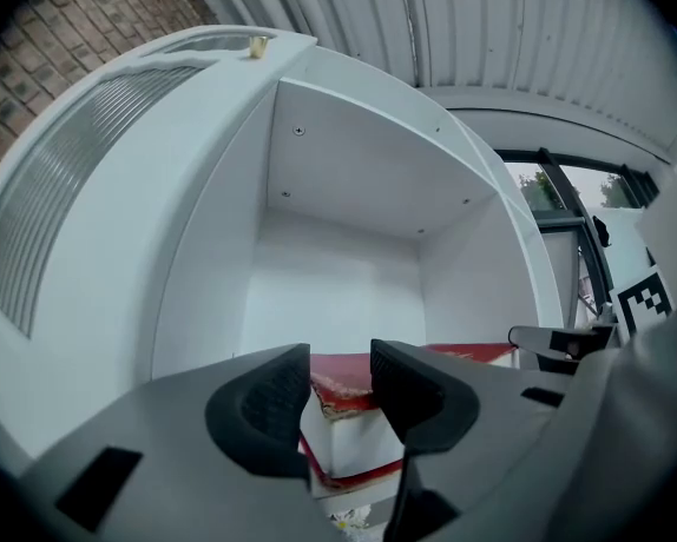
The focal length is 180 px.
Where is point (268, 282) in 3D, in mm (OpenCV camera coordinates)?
(-128, 22, 316)

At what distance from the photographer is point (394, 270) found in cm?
41.7

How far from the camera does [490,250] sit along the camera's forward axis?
0.892 feet

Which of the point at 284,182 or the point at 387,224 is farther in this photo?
the point at 387,224

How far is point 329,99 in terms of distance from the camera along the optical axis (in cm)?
14.9

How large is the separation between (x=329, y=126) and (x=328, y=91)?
44 mm

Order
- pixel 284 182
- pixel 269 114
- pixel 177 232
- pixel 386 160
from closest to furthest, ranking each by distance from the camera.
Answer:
pixel 177 232 < pixel 269 114 < pixel 386 160 < pixel 284 182

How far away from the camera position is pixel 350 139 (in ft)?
0.656

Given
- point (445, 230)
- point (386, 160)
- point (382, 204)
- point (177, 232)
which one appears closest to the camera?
point (177, 232)

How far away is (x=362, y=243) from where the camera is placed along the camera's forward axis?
40.5 cm

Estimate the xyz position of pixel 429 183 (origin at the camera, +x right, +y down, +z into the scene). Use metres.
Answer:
(0.157, -0.149, 0.263)

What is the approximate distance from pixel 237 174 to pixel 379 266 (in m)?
0.340

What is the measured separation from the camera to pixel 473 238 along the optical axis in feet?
1.005

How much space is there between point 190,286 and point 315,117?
0.220m

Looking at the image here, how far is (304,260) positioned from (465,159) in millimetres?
440

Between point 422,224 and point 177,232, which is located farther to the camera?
point 422,224

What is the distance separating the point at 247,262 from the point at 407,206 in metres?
0.311

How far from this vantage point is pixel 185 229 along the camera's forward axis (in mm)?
68

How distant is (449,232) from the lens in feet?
1.199

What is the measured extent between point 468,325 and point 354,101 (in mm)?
415

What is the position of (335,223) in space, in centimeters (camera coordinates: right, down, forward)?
(-0.7, -10.8, 39.2)

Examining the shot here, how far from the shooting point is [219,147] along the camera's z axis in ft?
0.252

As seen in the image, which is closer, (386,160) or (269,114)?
(269,114)
